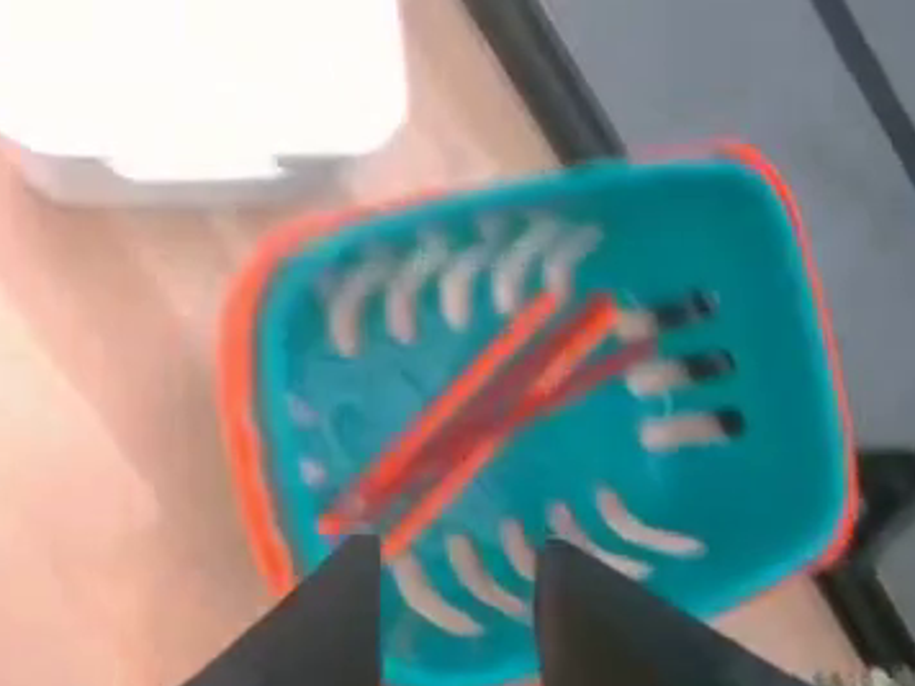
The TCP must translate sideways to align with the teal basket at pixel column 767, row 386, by 6.0 inches right.
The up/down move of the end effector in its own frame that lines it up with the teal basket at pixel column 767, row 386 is 1.6 inches down.
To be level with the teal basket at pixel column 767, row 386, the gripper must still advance 9.6 inches.
